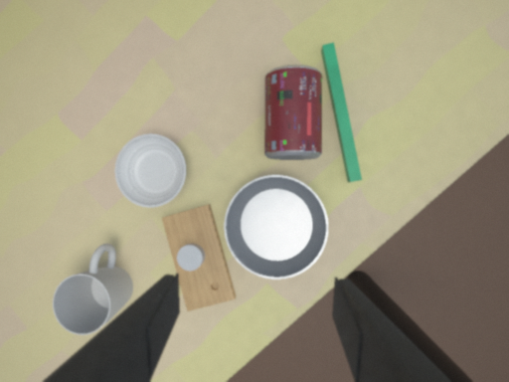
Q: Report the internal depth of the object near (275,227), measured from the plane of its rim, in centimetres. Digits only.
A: 3.2
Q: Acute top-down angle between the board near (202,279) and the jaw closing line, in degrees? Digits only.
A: 73
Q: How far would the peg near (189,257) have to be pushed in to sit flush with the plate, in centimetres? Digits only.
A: 1.7
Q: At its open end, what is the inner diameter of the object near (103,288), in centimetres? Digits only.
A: 7.3
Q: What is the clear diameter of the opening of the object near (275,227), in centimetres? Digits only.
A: 13.3
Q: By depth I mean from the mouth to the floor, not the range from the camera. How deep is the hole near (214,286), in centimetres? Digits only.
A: 0.6
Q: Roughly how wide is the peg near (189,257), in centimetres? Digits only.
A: 3.5
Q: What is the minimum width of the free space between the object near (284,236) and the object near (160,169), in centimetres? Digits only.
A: 7.2
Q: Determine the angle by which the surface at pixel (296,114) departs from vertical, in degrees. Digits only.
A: 85
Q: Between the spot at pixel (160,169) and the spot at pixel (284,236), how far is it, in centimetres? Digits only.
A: 20.3
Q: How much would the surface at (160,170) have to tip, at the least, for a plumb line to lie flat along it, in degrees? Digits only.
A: 90
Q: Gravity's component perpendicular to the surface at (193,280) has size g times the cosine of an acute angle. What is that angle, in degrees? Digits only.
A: 0
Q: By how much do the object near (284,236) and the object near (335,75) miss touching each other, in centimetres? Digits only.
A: 4.9
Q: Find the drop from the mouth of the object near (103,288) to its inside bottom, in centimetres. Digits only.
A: 7.4
